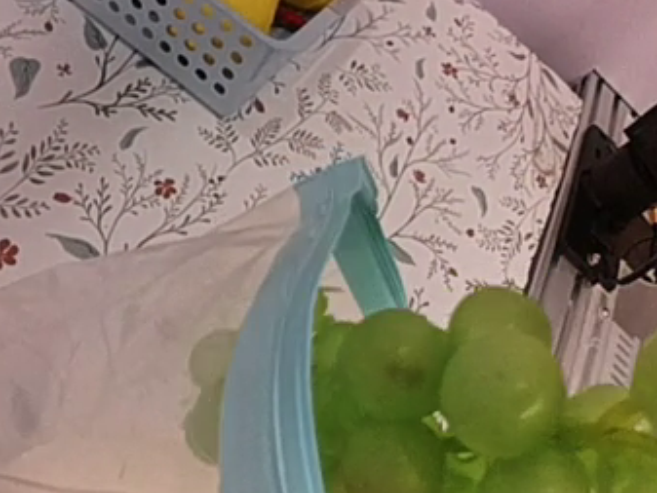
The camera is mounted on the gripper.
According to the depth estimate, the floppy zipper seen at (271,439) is 8.2 centimetres from the camera.
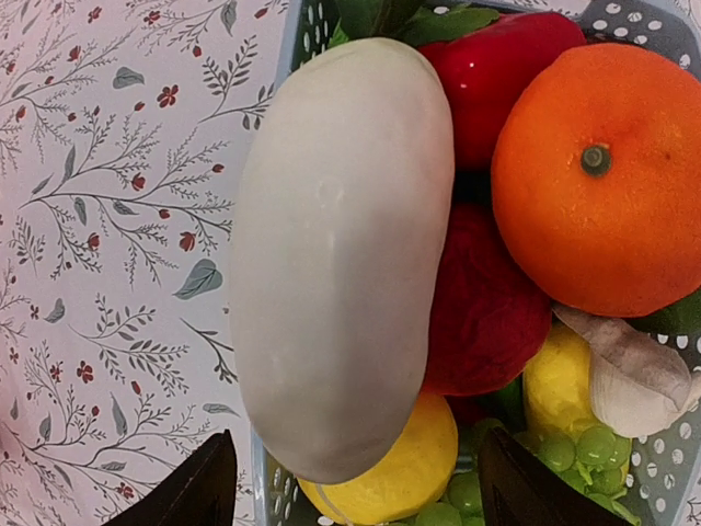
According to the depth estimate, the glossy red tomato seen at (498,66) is 10.0 centimetres from the camera.
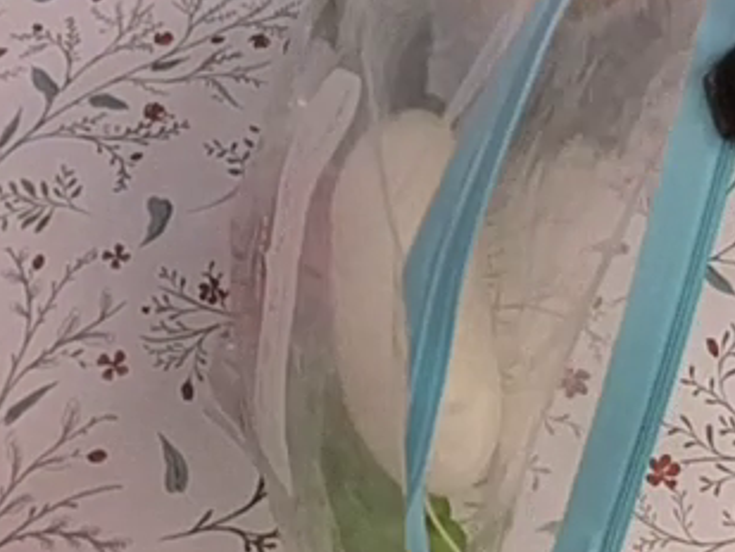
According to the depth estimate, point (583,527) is 14.6 centimetres from the camera.
